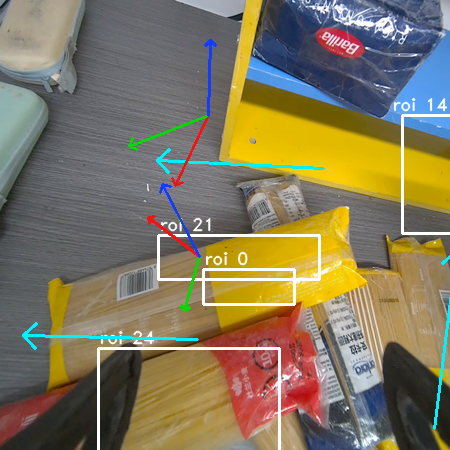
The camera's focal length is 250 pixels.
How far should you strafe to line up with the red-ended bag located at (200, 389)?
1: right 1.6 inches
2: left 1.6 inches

2

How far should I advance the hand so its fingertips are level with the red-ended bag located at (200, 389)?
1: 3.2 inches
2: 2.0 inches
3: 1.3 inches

2

